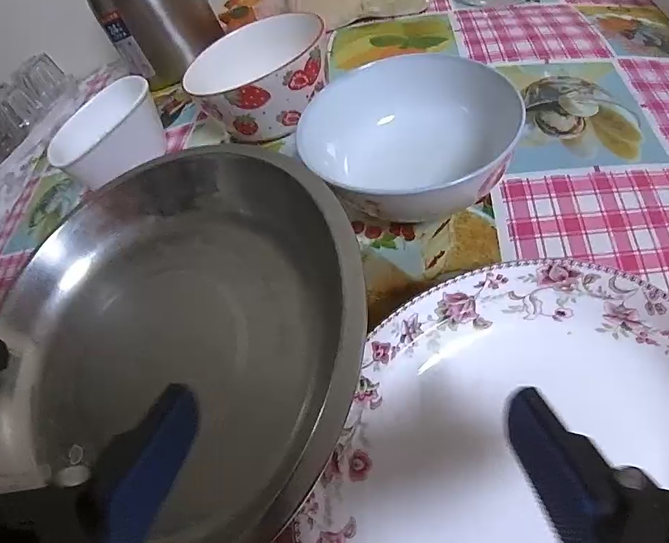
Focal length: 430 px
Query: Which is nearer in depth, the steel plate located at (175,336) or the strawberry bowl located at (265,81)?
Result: The steel plate
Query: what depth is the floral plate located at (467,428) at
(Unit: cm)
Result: Approximately 15.4 cm
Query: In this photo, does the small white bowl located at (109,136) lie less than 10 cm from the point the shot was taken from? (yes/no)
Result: No
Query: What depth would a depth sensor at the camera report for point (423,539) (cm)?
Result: Approximately 13.4 cm
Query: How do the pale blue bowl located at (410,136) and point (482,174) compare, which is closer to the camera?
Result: Point (482,174)
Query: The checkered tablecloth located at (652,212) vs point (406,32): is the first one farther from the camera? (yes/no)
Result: No
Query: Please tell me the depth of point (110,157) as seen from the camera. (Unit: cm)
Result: Approximately 29.8 cm
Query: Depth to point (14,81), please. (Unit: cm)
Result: Approximately 51.9 cm
